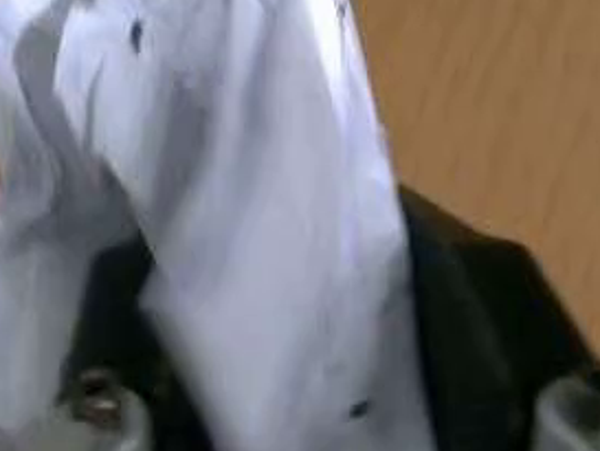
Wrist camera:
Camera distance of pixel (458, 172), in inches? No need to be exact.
~7 in
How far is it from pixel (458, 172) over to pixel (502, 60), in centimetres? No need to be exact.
~3 cm
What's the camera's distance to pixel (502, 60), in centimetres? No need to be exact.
~19 cm
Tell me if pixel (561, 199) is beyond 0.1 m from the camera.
Yes
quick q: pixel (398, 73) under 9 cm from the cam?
No
